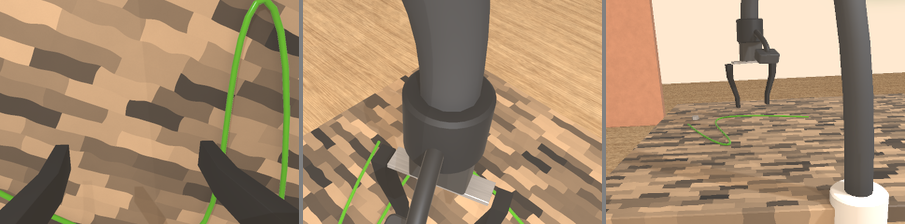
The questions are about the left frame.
Prompt: Camera-to-point at 198,192 range?
1: 253mm
2: 148mm
Response: 1

Prompt: Estimate the distance between the camera and the point at 43,23.
1: 172mm
2: 278mm
Response: 1

Prompt: What's the distance to the point at 217,19 from the camera position?
1: 87mm
2: 418mm
3: 191mm
Response: 3

Prompt: At what distance from the camera does the point at 101,115 appear?
1: 78mm
2: 127mm
3: 207mm
Response: 3

Prompt: Find the depth of the point at 250,5.
1: 119mm
2: 191mm
Response: 2

